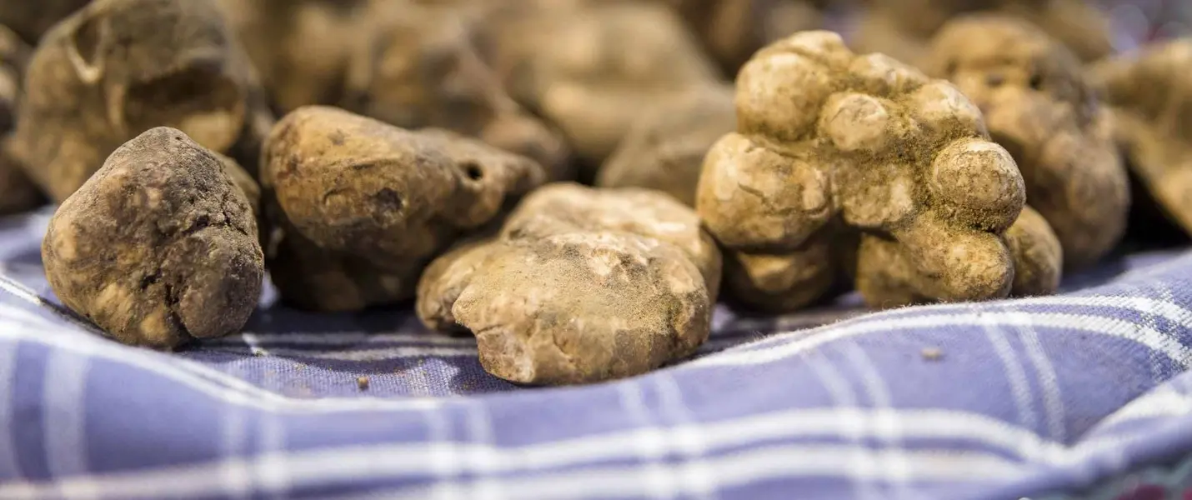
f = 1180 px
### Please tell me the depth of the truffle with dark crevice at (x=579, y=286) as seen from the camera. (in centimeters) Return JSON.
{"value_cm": 18.9}

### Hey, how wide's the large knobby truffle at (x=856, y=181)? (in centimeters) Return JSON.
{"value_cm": 5.3}

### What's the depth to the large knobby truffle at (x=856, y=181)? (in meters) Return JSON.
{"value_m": 0.205}

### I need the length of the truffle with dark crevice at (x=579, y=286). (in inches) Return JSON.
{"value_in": 2.0}

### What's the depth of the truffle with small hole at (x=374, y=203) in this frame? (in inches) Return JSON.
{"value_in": 8.0}

